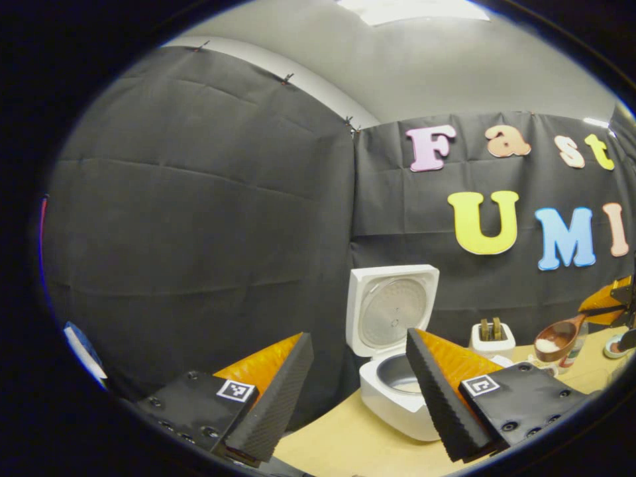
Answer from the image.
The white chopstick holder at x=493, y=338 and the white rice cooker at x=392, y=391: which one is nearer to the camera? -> The white rice cooker.
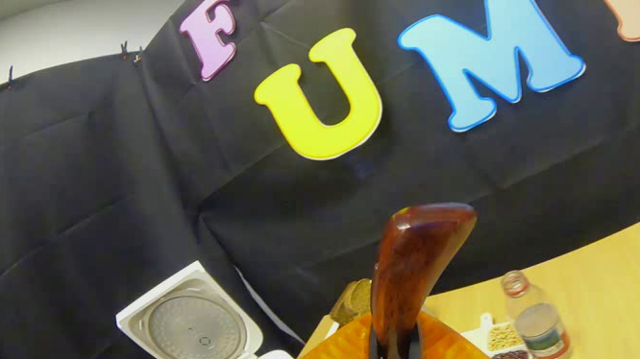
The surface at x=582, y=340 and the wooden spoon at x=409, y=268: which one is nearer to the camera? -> The wooden spoon at x=409, y=268.
